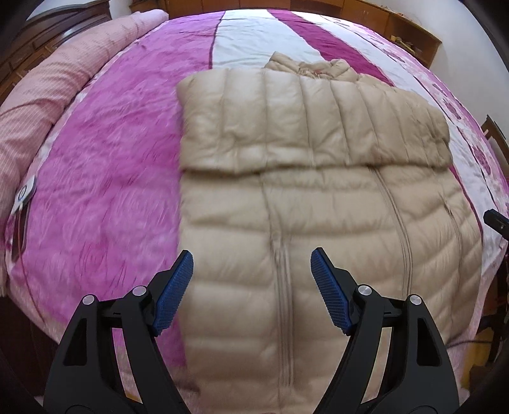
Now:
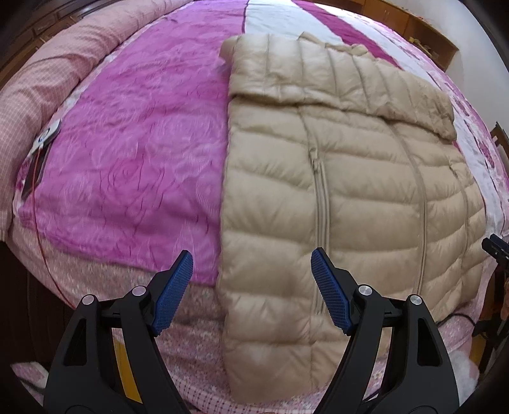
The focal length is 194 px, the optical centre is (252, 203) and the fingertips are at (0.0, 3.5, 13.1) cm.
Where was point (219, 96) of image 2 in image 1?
[174, 158]
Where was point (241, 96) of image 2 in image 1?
[191, 171]
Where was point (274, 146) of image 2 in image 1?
[228, 242]
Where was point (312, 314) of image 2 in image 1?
[280, 369]
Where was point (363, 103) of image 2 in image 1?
[343, 153]
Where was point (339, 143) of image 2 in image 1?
[308, 223]
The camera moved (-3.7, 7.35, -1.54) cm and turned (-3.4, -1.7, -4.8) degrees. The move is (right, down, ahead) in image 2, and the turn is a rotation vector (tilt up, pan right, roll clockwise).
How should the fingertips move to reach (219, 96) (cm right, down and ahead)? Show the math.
Match in image 1: (174, 158)
Lens distortion: too large to triangulate
Estimated depth ≈ 23.5 cm
Right of the camera ≈ -4.5 cm
Down from the camera ≈ -14.7 cm
Offset = (right, down, depth) − fingertips = (-4.5, -14.7, 23.5) − (0.0, 3.5, 13.1) = (-4.5, -18.2, 10.4) cm
Between the fingers? no
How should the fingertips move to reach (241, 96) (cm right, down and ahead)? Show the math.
Match in image 1: (191, 171)
Lens distortion: too large to triangulate
Estimated depth ≈ 19.9 cm
Right of the camera ≈ -1.2 cm
Down from the camera ≈ -12.2 cm
Offset = (right, down, depth) − fingertips = (-1.2, -12.2, 19.9) − (0.0, 3.5, 13.1) = (-1.2, -15.7, 6.8) cm
Between the fingers? no
